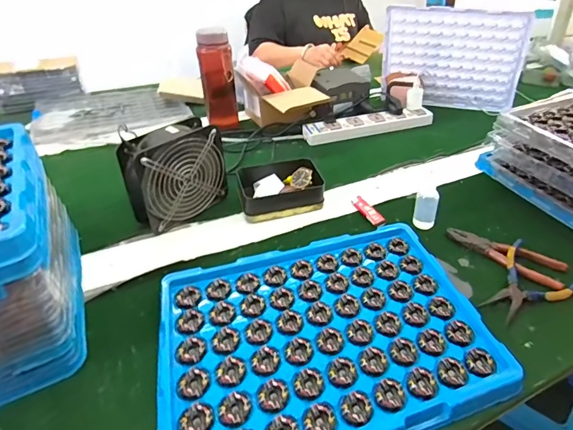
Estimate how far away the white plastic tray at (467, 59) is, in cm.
102.3
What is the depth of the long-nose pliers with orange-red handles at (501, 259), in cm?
59.4
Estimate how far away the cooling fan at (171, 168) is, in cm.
65.7
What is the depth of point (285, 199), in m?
0.69
